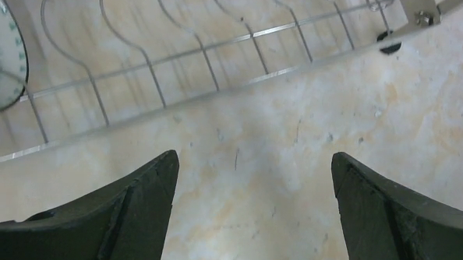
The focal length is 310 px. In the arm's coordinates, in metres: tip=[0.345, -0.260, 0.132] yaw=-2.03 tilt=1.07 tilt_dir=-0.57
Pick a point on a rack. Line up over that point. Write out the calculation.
Rack: pixel (139, 26)
Going straight down, the gripper lands at: (230, 167)
Offset right in the image ≈ -0.080 m
Offset up in the image ≈ 0.116 m
Image right, in the arm's axes = (cos(yaw), sin(yaw)) = (cos(-2.03), sin(-2.03)) = (-0.443, -0.896)
Image up, in the arm's axes = (-sin(yaw), cos(yaw)) = (0.896, -0.443)
Move = offset right × image right + offset up × image up = -0.080 × (-0.443, -0.896) + 0.116 × (0.896, -0.443) = (0.139, 0.020) m
Target = tip + move = (0.345, -0.260) + (0.139, 0.020) = (0.484, -0.240) m
Length of the move = √(0.139² + 0.020²) = 0.140 m
Lined up already (within 0.02 m)? 0.140 ≥ 0.02, so no
